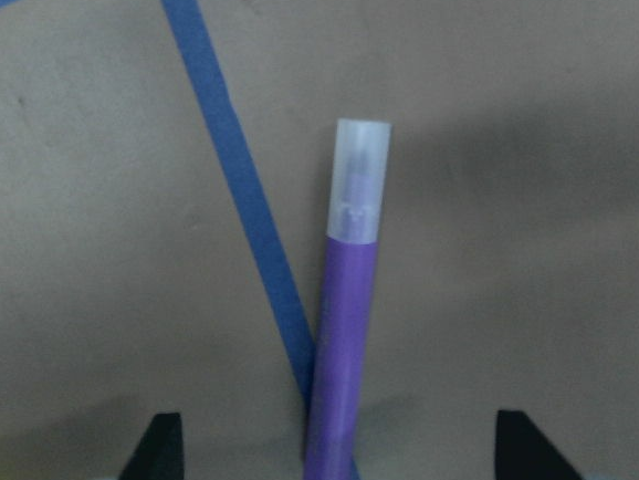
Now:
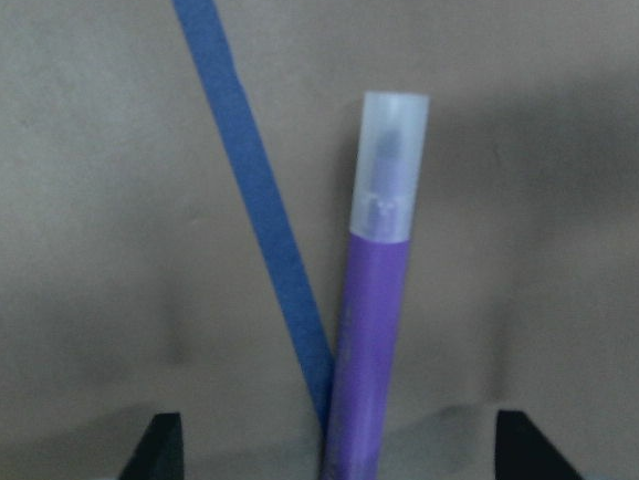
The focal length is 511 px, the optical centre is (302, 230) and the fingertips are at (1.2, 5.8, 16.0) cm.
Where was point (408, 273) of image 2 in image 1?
[377, 271]
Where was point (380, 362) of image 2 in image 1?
[355, 347]
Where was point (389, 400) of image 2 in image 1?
[364, 382]
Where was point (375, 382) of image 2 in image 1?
[351, 365]
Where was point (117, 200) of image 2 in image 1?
[128, 209]
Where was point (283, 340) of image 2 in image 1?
[271, 329]
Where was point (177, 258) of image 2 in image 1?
[179, 259]
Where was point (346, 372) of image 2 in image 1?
[326, 355]
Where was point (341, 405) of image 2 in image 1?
[322, 386]
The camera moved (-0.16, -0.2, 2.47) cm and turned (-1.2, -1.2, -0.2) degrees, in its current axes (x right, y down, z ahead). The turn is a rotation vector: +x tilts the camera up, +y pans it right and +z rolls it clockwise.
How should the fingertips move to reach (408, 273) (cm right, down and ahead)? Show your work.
Match in image 1: (377, 271)
Lens distortion: small
Without the rotation = (377, 271) rotated by (1.2, 1.2, 0.2) degrees = (388, 261)
Parallax in x = 388 - 408 = -20 px
Pixels from centre = 388 - 302 = 86 px
Depth = (focal length × move right - pixels from centre × move ahead) / parallax = (511 × (-0.16) - 86 × 2.47) / (-20) = (-81.76 - 212.42) / (-20) = -294.18 / (-20) = 14.7 cm
Right of the camera = (x - centre x) × depth / focal length = (408 - 302) × 14.7 / 511 = 3.0 cm
Down from the camera = (y - centre y) × depth / focal length = (273 - 230) × 14.7 / 511 = 1.2 cm
From the fingertips = (right, down, depth) - fingertips = (3.0, 1.2, 14.7) - (1.2, 5.8, 16.0) = (1.8, -4.6, -1.3) cm
Between the fingers? no
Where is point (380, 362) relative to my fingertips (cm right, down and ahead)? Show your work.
Match in image 1: (355, 347)
Lens distortion: small
Without the rotation = (355, 347) rotated by (1.2, 1.2, 0.2) degrees = (365, 336)
Parallax in y = 336 - 362 = -26 px
Pixels from centre = 336 - 230 = 106 px
Depth = (focal length × move down - pixels from centre × move ahead) / parallax = (511 × (-0.2) - 106 × 2.47) / (-26) = (-102.2 - 261.82) / (-26) = -364.02 / (-26) = 14.0 cm
Right of the camera = (x - centre x) × depth / focal length = (380 - 302) × 14.0 / 511 = 2.1 cm
Down from the camera = (y - centre y) × depth / focal length = (362 - 230) × 14.0 / 511 = 3.6 cm
From the fingertips = (right, down, depth) - fingertips = (2.1, 3.6, 14.0) - (1.2, 5.8, 16.0) = (0.9, -2.2, -2.0) cm
Between the fingers? no
